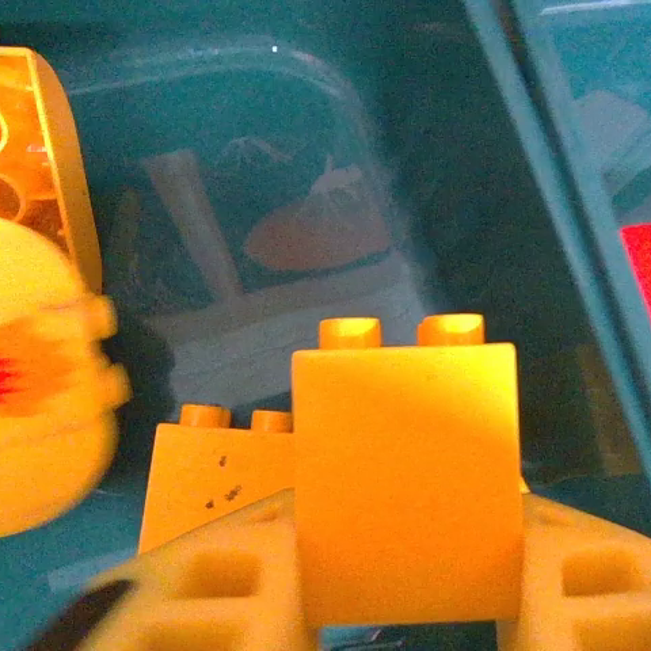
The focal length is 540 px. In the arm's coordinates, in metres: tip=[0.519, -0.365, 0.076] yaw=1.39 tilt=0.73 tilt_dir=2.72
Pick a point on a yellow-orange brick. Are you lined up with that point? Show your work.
Yellow-orange brick: at (406, 461)
Going straight down, the gripper lands at: (400, 524)
Offset right in the picture ≈ -0.004 m
Offset up in the picture ≈ 0.010 m
Picture right, in the arm's axes = (cos(yaw), sin(yaw)) = (cos(1.39), sin(1.39)) = (0.180, 0.984)
Picture up, in the arm's axes = (-sin(yaw), cos(yaw)) = (-0.984, 0.180)
Move = offset right × picture right + offset up × picture up = -0.004 × (0.180, 0.984) + 0.010 × (-0.984, 0.180) = (-0.011, -0.002) m
New position = tip + move = (0.519, -0.365) + (-0.011, -0.002) = (0.508, -0.367) m
Distance to move = √((-0.011)² + (-0.002)²) = 0.011 m
Lined up (within 0.02 m)? 0.011 < 0.02, so yes
